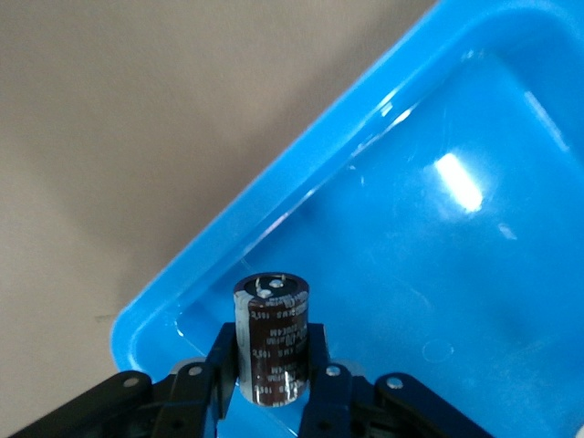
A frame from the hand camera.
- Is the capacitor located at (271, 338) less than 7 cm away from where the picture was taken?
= No
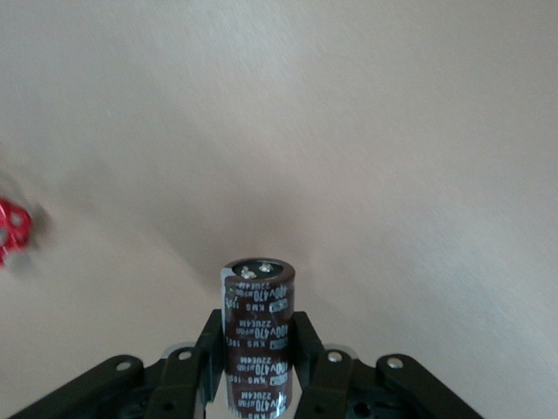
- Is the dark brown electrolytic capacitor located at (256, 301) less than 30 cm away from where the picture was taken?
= Yes
